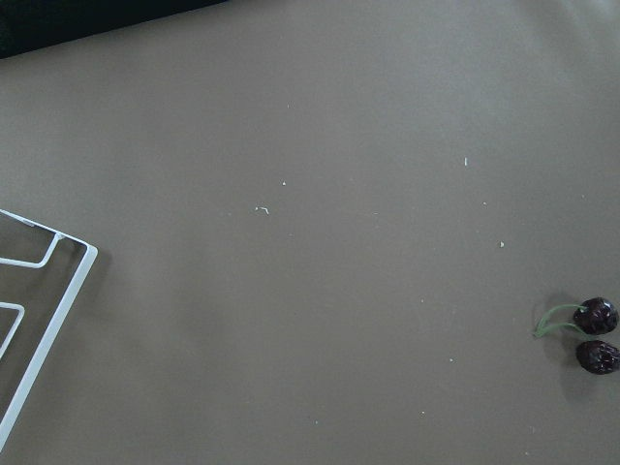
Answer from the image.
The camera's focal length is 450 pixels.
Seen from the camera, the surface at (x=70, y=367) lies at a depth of 31.6 cm.
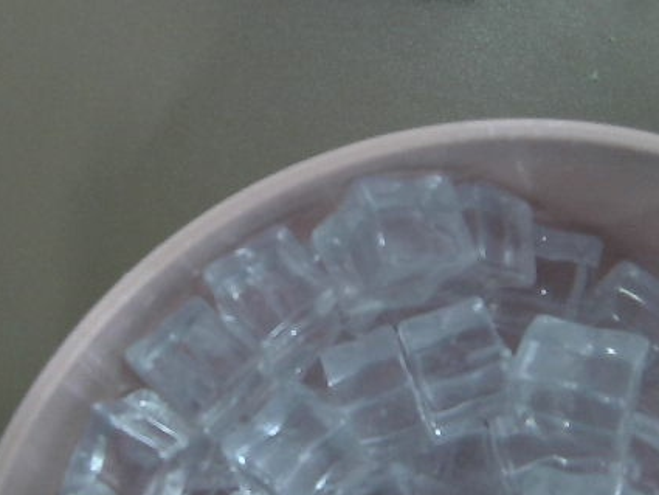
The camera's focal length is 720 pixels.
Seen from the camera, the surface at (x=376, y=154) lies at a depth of 15.4 cm.
